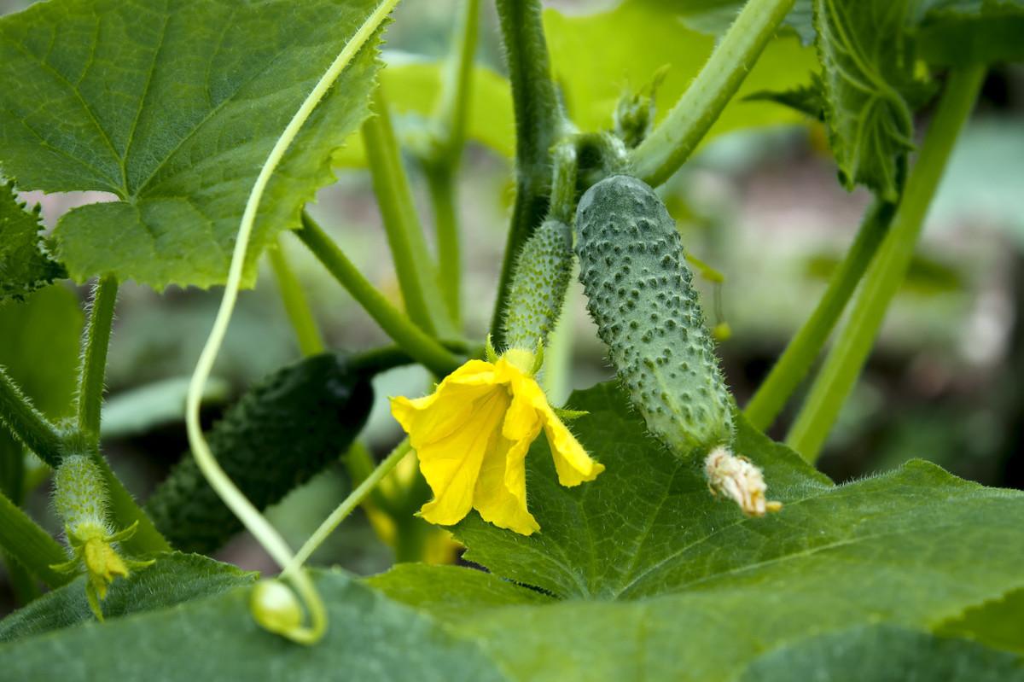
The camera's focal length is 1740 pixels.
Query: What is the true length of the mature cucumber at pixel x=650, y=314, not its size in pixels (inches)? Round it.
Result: The estimate for the length of the mature cucumber at pixel x=650, y=314 is 3 in.
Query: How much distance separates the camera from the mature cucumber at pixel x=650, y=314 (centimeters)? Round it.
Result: The range from the camera to the mature cucumber at pixel x=650, y=314 is 42 cm.
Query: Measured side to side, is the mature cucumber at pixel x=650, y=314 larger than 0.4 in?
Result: Yes.
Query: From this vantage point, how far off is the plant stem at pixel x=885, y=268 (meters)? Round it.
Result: The plant stem at pixel x=885, y=268 lies at roughly 0.56 m from the camera.
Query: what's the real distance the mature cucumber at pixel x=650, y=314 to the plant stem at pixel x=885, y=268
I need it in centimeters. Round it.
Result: From the mature cucumber at pixel x=650, y=314 to the plant stem at pixel x=885, y=268 it is 16 cm.
